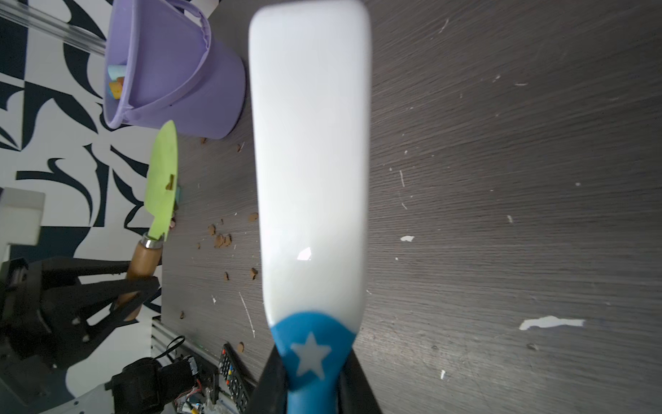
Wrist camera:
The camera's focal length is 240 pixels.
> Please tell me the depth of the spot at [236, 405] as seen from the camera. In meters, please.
It's roughly 0.378 m from the lens.
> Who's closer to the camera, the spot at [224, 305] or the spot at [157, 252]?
Should be the spot at [157, 252].
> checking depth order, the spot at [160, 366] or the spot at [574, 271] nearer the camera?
It looks like the spot at [574, 271] is nearer.
